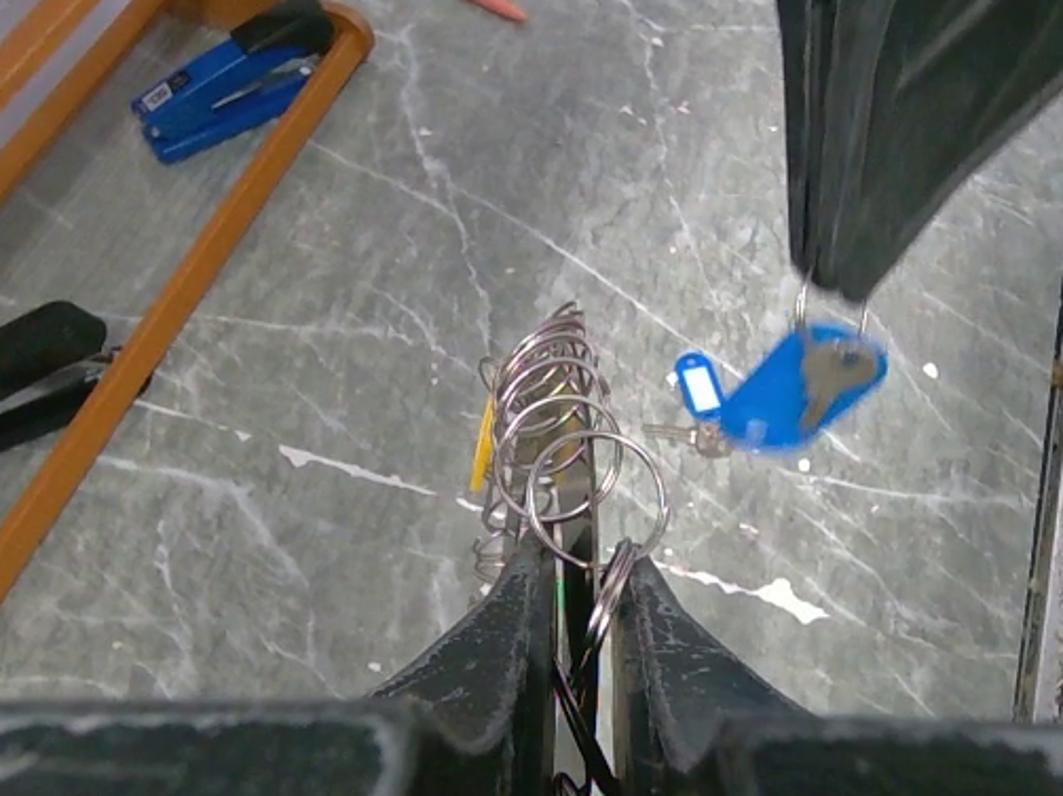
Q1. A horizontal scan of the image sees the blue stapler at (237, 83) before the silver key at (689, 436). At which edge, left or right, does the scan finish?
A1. right

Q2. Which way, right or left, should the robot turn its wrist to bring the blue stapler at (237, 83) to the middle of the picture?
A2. left

